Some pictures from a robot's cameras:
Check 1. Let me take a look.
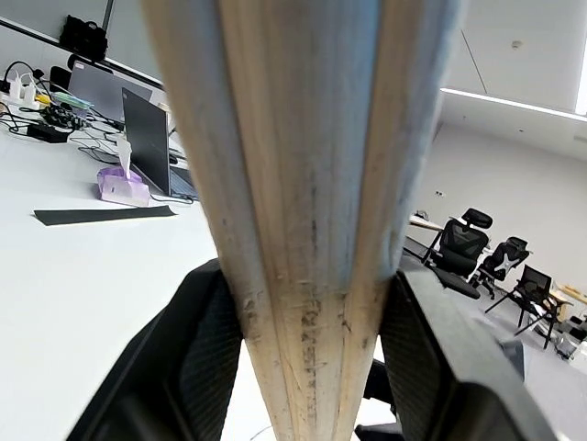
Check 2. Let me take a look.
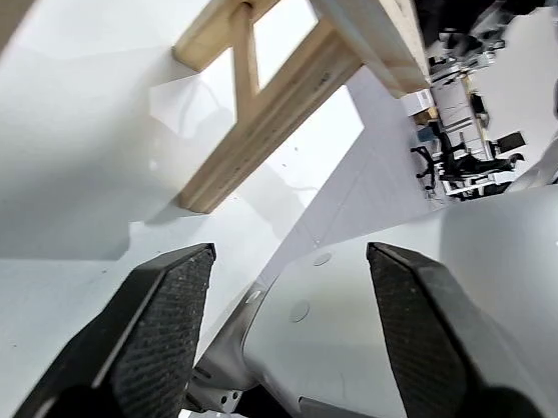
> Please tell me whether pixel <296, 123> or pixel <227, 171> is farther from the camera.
pixel <227, 171>
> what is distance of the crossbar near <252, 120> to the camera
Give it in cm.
22.2
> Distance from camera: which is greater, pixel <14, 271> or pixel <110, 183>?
pixel <110, 183>
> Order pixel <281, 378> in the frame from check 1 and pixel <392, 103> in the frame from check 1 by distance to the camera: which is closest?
pixel <392, 103> in the frame from check 1
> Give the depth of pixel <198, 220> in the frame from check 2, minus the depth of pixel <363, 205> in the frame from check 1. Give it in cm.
26.0
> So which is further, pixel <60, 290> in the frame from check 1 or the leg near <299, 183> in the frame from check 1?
pixel <60, 290> in the frame from check 1
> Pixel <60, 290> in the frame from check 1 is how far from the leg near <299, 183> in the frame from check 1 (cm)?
47.0
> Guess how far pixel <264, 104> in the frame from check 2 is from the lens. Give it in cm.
21.4
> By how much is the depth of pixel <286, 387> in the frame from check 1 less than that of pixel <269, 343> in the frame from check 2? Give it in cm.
15.5
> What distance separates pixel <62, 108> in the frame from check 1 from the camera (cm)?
101.0
